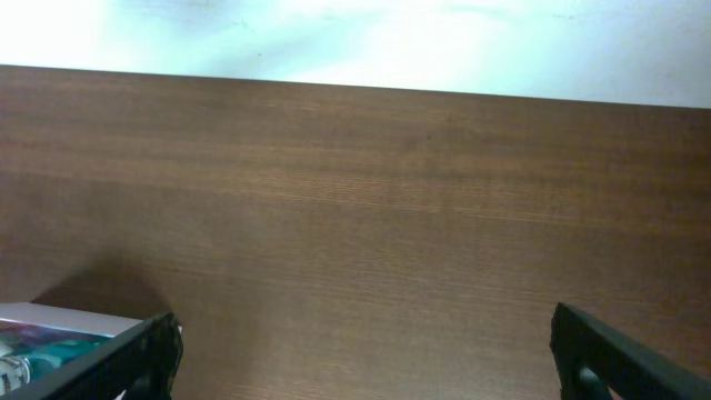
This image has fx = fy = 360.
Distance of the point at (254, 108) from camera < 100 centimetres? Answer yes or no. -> Yes
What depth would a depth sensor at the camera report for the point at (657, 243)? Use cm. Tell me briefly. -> About 37.1 centimetres from the camera.
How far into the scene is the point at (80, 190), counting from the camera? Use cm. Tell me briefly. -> Maybe 44.0 centimetres.
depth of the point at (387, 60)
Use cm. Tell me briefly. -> I'd say 39.1 centimetres.
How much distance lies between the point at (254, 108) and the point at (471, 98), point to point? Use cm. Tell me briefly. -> approx 26.3 centimetres
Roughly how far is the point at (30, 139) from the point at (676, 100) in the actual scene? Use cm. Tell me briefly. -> I get 78.0 centimetres.
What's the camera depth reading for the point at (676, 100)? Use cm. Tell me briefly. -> I'd say 39.5 centimetres.
